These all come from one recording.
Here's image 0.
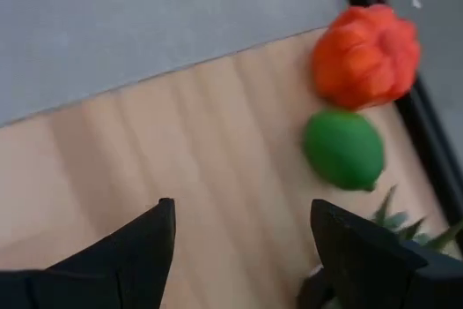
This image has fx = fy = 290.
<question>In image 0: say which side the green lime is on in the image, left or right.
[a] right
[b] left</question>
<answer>a</answer>
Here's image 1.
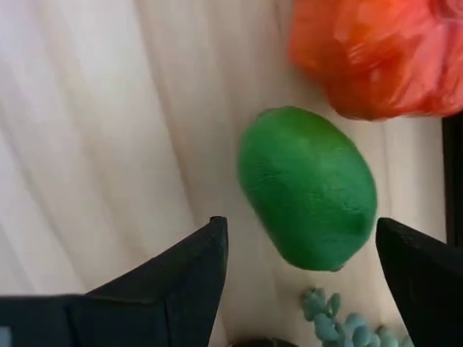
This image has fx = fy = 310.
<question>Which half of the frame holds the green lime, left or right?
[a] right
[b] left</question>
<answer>a</answer>
